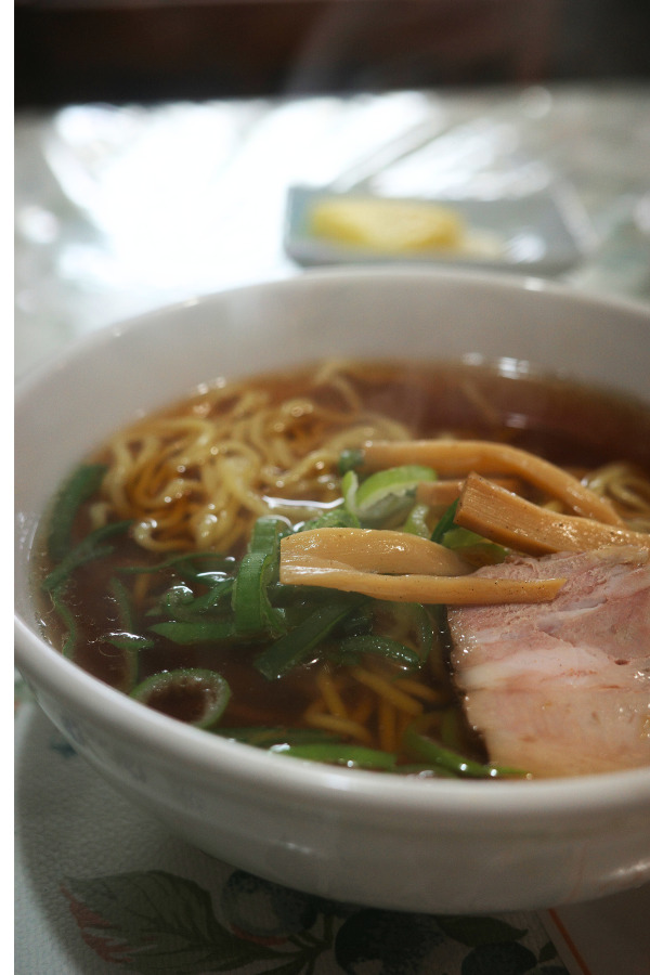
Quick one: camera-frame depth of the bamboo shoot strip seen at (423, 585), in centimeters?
31.1 centimeters

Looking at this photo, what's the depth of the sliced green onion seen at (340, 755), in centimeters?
28.3 centimeters

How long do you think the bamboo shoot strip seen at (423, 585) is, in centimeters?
6.8 centimeters

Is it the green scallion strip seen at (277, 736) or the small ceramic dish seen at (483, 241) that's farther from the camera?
The small ceramic dish

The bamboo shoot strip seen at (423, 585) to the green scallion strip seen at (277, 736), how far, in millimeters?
52 millimeters

